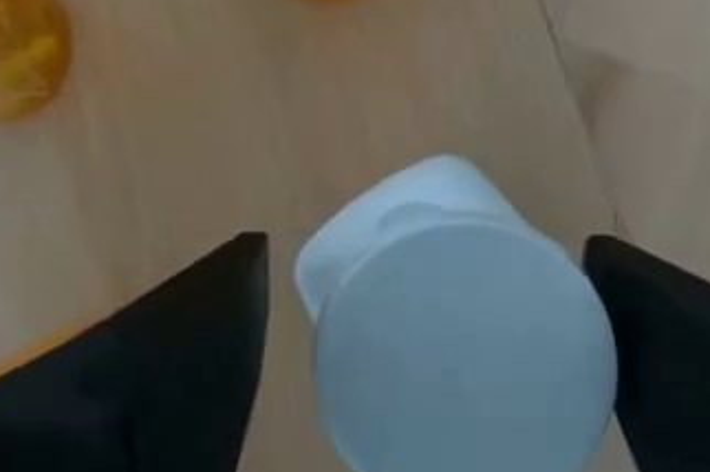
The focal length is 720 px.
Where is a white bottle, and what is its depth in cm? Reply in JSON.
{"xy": [457, 354], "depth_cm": 8.6}
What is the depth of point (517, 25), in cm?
17.3
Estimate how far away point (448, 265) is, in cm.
8.6
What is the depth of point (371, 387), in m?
0.086
